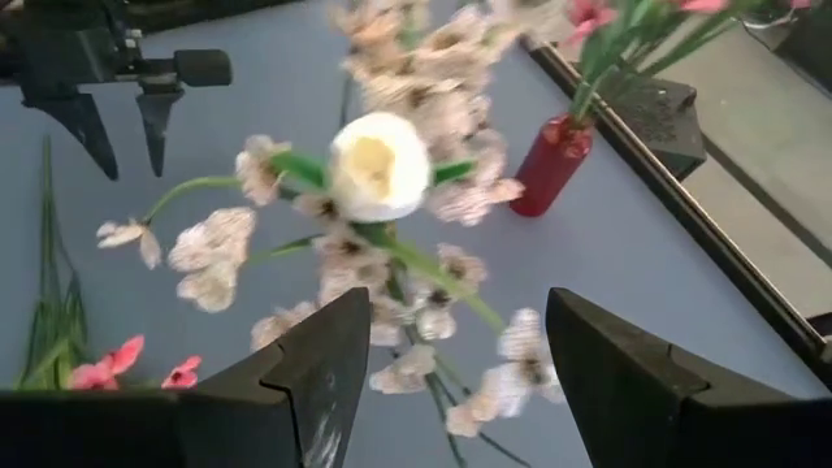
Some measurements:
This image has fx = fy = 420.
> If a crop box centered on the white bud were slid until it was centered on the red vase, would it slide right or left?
Right.
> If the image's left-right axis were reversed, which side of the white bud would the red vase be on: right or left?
Left.
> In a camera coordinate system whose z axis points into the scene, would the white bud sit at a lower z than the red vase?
Yes.
